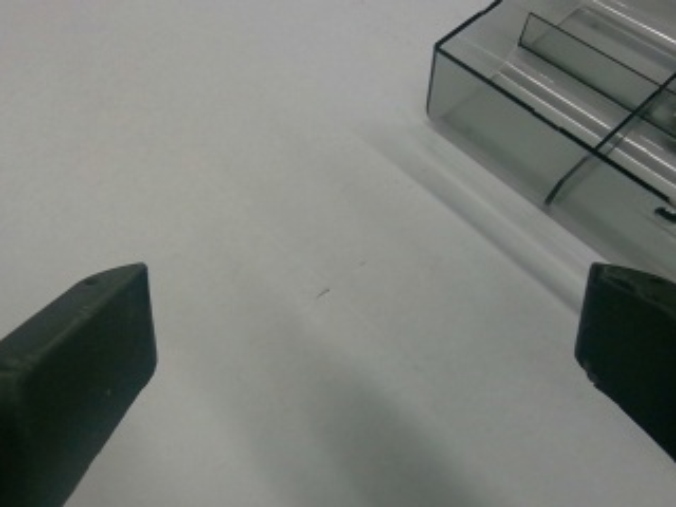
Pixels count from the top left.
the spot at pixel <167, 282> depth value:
17.9 centimetres.
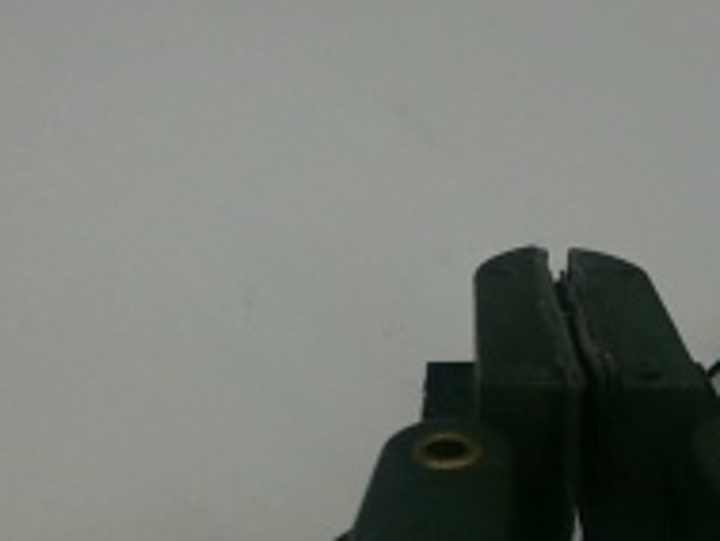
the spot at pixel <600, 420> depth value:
7.7 centimetres.
